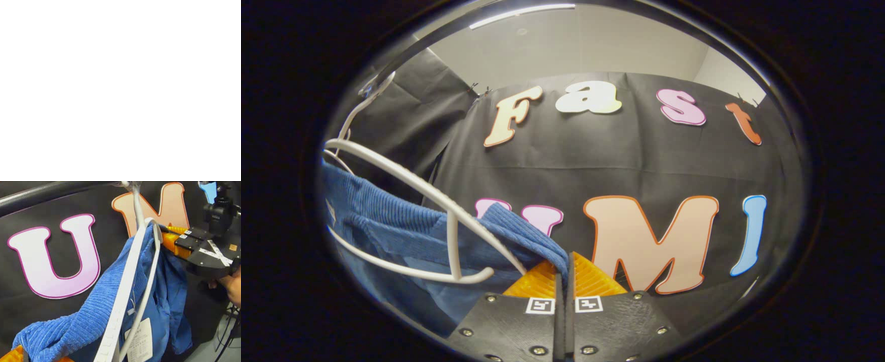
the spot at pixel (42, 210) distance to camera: 21.6 inches.
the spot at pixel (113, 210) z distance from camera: 24.8 inches.
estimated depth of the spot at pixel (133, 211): 24.5 inches.
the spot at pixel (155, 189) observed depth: 25.5 inches.
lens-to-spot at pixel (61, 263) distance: 24.0 inches.
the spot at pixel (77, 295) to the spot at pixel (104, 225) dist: 11.5 inches.
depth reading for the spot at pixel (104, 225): 25.0 inches.
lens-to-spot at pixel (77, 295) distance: 25.6 inches.
